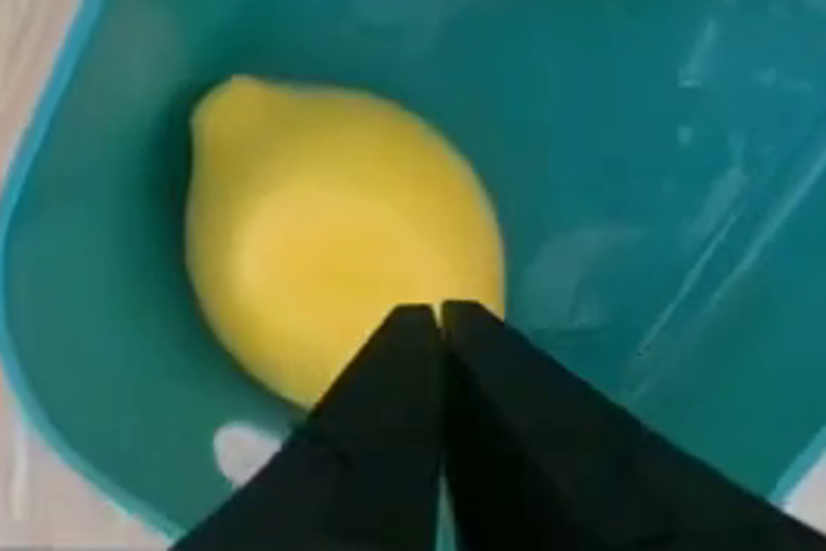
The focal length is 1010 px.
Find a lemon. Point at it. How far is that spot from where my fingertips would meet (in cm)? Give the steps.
Where the fingertips would meet: pixel (433, 345), depth ≈ 10.9 cm
Lemon: pixel (341, 218), depth ≈ 13.0 cm
Ahead = object depth − fingertip depth = 13.0 − 10.9 = 2.1 cm
Right of the fingertips ≈ -1.0 cm
Down from the fingertips ≈ -1.3 cm
Straight-line distance = √(ahead² + right² + down²) = √(2.1² + (-1.0)² + (-1.3)²) = 2.7 cm
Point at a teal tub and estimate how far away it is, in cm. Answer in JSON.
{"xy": [768, 94], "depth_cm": 15.2}
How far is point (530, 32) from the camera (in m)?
0.156
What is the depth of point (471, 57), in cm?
15.9
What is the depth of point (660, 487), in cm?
6.6
